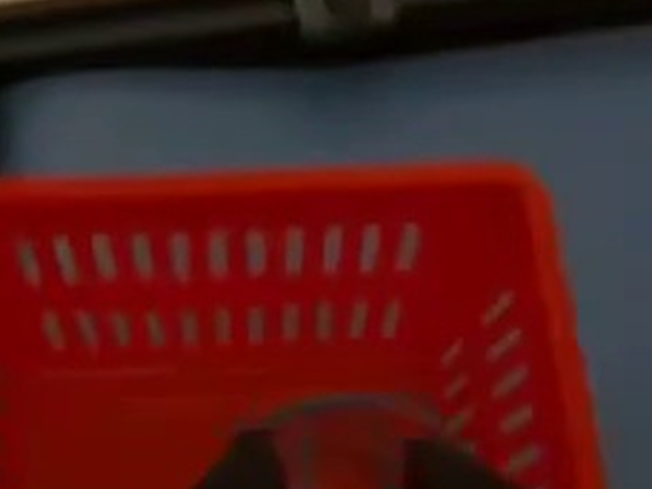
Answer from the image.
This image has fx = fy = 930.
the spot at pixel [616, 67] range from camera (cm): 24.8
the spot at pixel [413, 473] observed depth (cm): 9.7
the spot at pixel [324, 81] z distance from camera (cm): 24.8
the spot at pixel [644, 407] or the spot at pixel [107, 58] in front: spot at pixel [644, 407]
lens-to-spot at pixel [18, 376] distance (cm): 19.3
